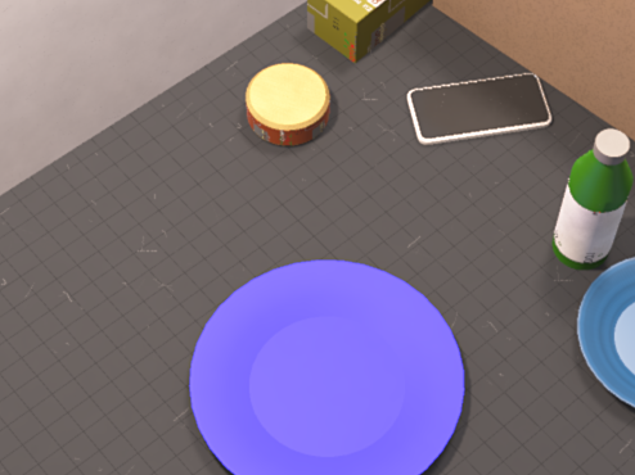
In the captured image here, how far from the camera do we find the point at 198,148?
1.456m

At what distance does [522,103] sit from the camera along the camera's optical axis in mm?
1478

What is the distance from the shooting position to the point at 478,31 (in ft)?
5.020

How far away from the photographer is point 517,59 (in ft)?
4.969

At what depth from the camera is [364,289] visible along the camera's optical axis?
4.442ft

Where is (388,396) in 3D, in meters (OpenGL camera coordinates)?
(0.066, -0.146, -1.305)

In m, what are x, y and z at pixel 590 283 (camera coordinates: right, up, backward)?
(0.265, -0.044, -1.374)

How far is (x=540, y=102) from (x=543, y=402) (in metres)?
0.342

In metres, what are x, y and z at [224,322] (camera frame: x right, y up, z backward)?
(-0.087, -0.080, -1.331)

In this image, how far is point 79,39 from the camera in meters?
1.771

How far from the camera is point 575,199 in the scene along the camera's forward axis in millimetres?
1298

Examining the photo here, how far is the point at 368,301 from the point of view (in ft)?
4.430

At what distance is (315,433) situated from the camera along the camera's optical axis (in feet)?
4.217
